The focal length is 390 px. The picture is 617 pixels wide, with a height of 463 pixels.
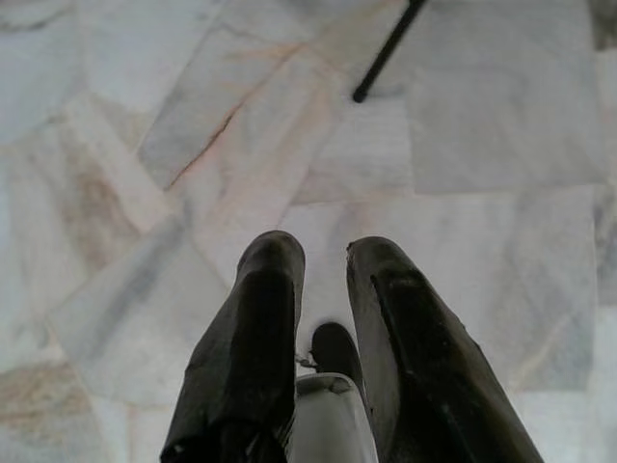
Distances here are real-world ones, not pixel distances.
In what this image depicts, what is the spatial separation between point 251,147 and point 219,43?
228mm

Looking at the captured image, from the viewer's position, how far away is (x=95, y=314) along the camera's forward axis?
2.282ft

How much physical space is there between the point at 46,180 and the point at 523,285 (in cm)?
89.5

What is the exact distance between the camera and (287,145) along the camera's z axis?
694 mm

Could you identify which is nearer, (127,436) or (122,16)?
(127,436)

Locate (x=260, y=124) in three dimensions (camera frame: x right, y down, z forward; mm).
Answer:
(-82, -183, 705)

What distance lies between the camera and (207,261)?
68.3 cm

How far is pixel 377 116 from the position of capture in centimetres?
68.4

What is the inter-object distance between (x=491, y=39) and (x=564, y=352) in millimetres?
586

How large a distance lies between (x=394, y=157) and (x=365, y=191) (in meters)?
0.08

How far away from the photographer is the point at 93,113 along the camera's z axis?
779 mm

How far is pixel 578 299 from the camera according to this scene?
60.7cm

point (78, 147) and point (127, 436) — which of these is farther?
point (78, 147)

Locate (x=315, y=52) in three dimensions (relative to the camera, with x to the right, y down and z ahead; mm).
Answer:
(19, -320, 716)

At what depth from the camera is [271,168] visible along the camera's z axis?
69.1 centimetres

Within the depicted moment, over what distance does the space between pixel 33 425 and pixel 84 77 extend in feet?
2.22

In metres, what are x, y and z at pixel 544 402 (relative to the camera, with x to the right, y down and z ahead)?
(0.370, 0.275, 0.592)

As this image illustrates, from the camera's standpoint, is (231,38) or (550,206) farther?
(231,38)

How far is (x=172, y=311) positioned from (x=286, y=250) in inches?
25.76

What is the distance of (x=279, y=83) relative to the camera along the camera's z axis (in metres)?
0.71

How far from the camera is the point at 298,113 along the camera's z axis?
700 mm
